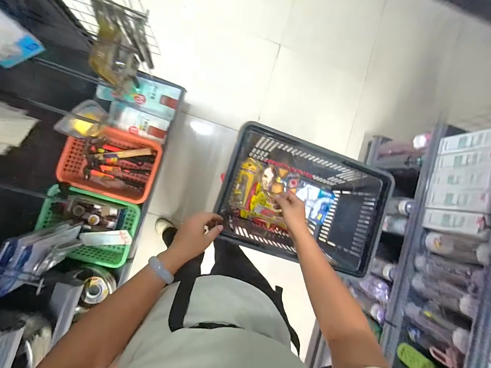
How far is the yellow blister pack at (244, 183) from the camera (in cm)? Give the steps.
Edge pixels: (254, 159), (238, 208)
Real size ≈ 18.7 cm
Apparent size = √((254 - 238)² + (208 - 159)²) = 52 px
Focal length ≈ 220 px
Depth = focal length × real size / apparent size = 220 × 18.7 / 52 = 79.1 cm
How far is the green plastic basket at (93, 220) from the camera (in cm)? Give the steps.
Edge pixels: (40, 211), (134, 238)
Real size ≈ 44.3 cm
Apparent size = √((134 - 40)² + (238 - 211)²) = 98 px
Depth = focal length × real size / apparent size = 220 × 44.3 / 98 = 99.4 cm
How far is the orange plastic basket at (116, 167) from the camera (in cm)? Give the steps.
Edge pixels: (63, 147), (156, 177)
Real size ≈ 45.7 cm
Apparent size = √((156 - 63)² + (177 - 147)²) = 98 px
Depth = focal length × real size / apparent size = 220 × 45.7 / 98 = 102.6 cm
